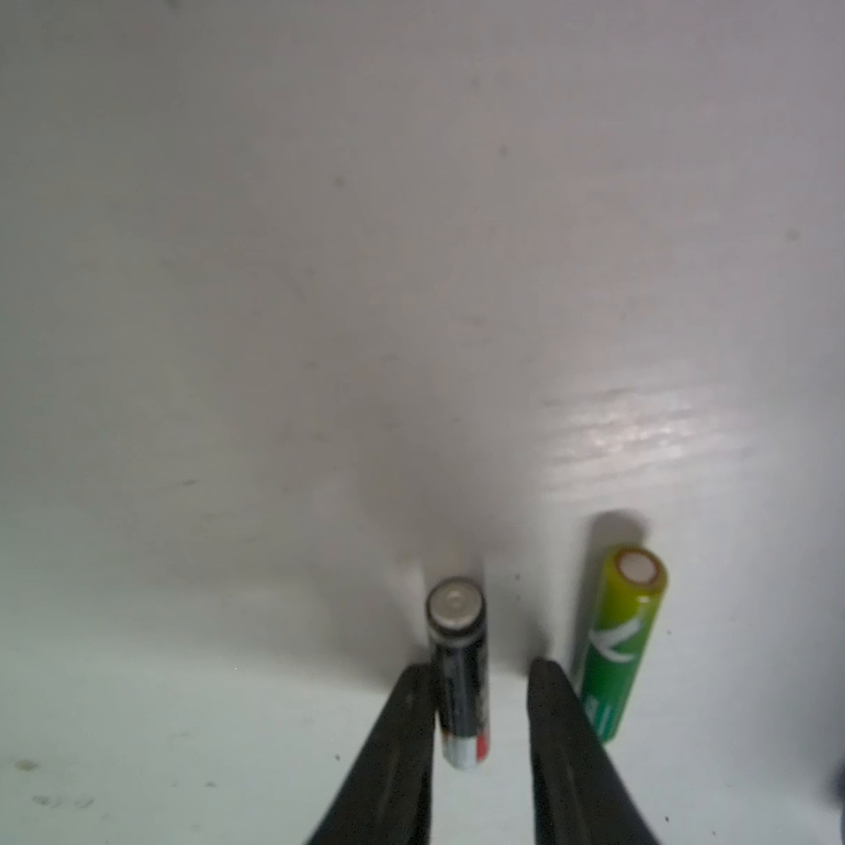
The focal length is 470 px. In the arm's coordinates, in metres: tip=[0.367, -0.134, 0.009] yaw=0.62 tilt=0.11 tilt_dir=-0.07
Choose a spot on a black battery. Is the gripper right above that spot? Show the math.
Black battery: pixel (459, 674)
Spot straight below the gripper: (488, 685)
Error right in the image: about -0.005 m
Error up in the image: about 0.017 m
Image right, in the arm's axes = (cos(yaw), sin(yaw)) = (cos(0.62), sin(0.62)) = (0.814, 0.581)
Image up, in the arm's axes = (-sin(yaw), cos(yaw)) = (-0.581, 0.814)
Move = error right * image right + error up * image up = -0.005 * (0.814, 0.581) + 0.017 * (-0.581, 0.814) = (-0.014, 0.011) m
Target = tip + move = (0.367, -0.134) + (-0.014, 0.011) = (0.353, -0.123) m
Length of the move = sqrt((-0.014)^2 + 0.011^2) = 0.018 m
Lined up (within 0.02 m)? 0.018 < 0.02, so yes
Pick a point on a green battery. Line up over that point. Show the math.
Green battery: pixel (621, 642)
Spot straight below the gripper: (488, 685)
Error right in the image: about 0.021 m
Error up in the image: about 0.023 m
Image right, in the arm's axes = (cos(yaw), sin(yaw)) = (cos(0.62), sin(0.62)) = (0.814, 0.581)
Image up, in the arm's axes = (-sin(yaw), cos(yaw)) = (-0.581, 0.814)
Move = error right * image right + error up * image up = 0.021 * (0.814, 0.581) + 0.023 * (-0.581, 0.814) = (0.004, 0.031) m
Target = tip + move = (0.367, -0.134) + (0.004, 0.031) = (0.371, -0.103) m
Length of the move = sqrt(0.004^2 + 0.031^2) = 0.031 m
Lined up before the move (within 0.02 m)? 0.031 >= 0.02, so no
